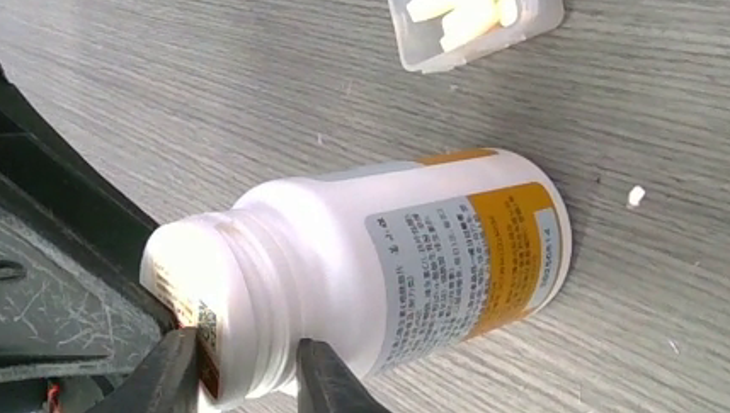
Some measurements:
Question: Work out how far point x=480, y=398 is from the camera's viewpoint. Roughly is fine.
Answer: 9 in

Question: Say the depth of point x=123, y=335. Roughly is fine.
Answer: 6 in

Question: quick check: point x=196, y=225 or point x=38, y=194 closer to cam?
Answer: Point x=196, y=225

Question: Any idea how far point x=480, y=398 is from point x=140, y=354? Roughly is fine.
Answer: 5 in

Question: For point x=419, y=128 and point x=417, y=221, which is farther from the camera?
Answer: Point x=419, y=128

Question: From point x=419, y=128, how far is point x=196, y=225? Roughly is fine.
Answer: 4 in

